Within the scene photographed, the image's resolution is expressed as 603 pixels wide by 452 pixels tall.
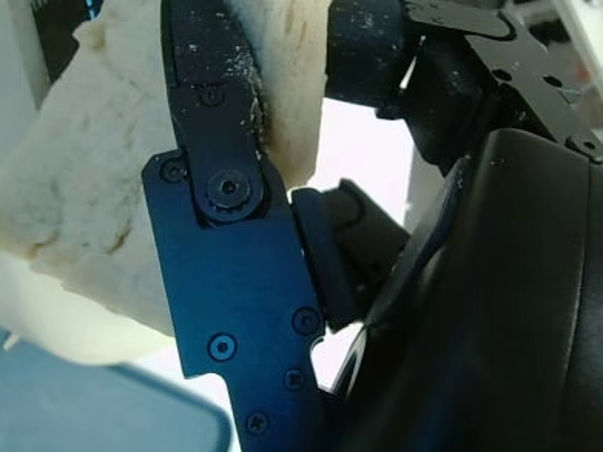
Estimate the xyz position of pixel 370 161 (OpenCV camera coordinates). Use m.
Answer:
(0.082, -0.076, 0.539)

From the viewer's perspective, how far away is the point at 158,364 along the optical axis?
14.06 inches

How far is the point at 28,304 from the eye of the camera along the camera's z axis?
6.27 inches

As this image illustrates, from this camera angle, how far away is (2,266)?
0.16 metres

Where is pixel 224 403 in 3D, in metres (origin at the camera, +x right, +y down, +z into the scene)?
(-0.065, 0.152, 0.402)

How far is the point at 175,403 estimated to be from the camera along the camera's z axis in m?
0.37

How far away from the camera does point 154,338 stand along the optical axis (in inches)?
7.27

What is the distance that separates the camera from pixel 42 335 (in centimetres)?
16.3

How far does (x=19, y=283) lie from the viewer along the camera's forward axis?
15.8cm

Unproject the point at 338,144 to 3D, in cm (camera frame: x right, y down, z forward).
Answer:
(4.0, -8.8, 50.0)

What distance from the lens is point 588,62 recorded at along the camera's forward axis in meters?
1.27

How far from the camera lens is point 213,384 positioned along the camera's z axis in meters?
0.40
